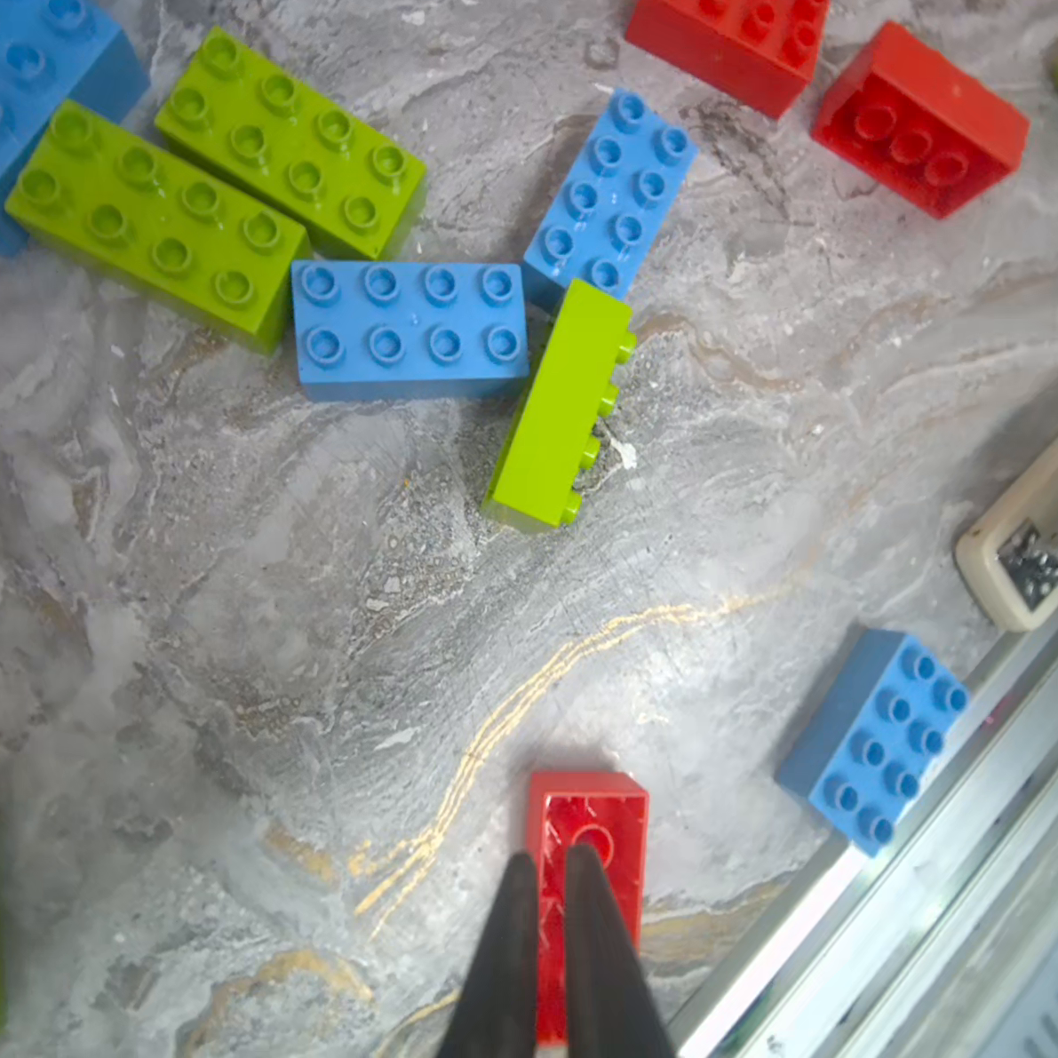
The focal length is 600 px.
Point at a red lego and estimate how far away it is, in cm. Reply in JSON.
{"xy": [908, 119], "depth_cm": 20.8}
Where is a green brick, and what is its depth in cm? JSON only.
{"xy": [239, 119], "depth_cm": 16.0}
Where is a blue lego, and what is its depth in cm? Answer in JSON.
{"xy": [606, 216], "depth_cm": 18.3}
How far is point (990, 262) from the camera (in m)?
0.241
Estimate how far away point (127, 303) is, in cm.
16.9
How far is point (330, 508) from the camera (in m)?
0.179
